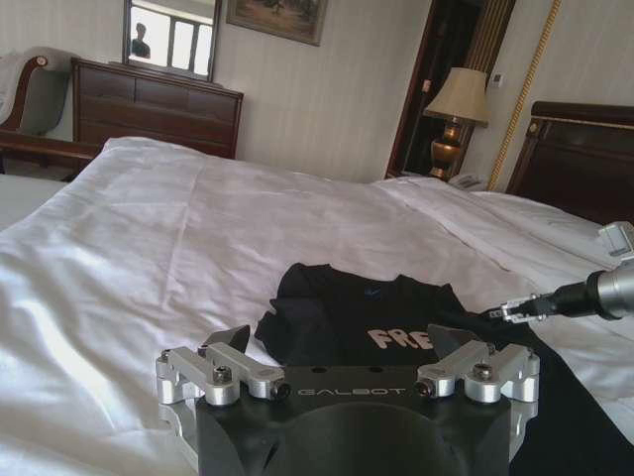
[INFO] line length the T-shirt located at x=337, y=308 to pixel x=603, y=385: 42.9cm
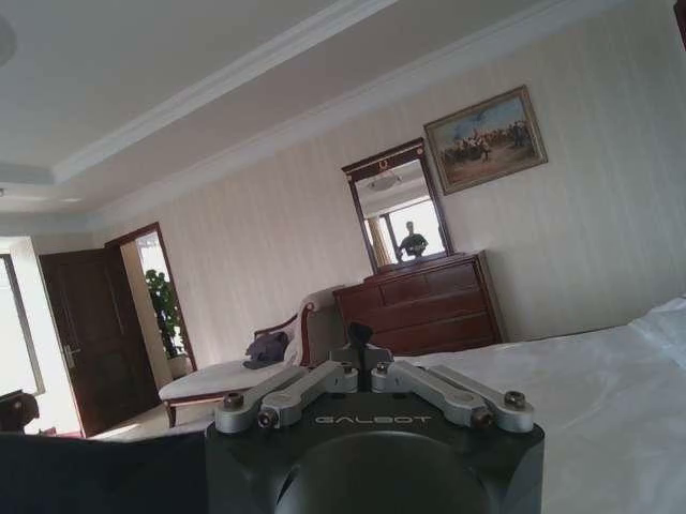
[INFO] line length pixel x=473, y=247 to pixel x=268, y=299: 203.6cm
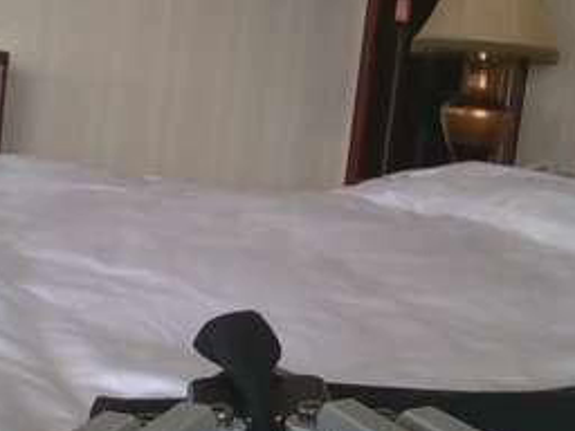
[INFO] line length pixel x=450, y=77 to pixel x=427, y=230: 287.2cm
